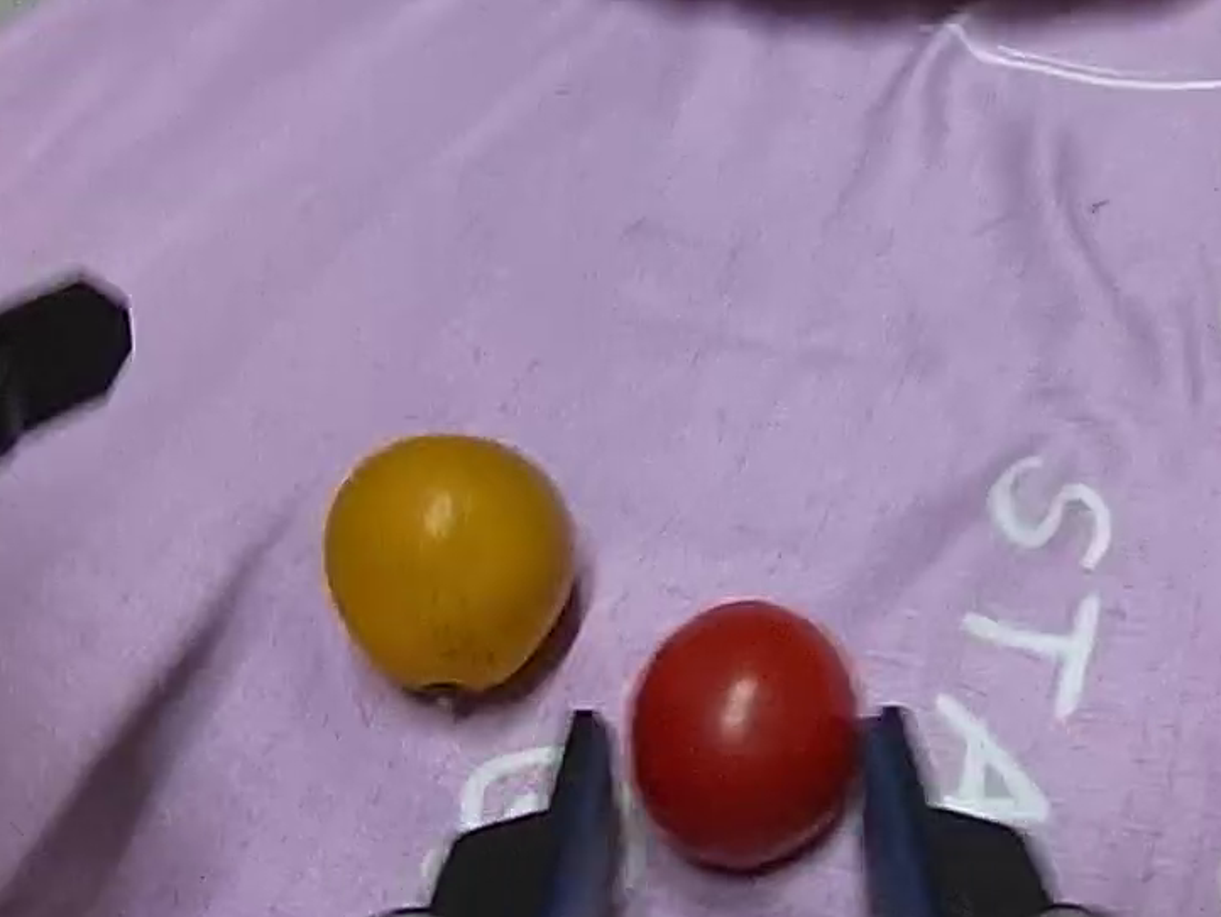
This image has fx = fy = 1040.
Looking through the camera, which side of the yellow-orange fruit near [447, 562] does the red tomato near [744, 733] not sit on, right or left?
Left.
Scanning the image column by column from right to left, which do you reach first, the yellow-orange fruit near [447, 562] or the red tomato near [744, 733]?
The red tomato.
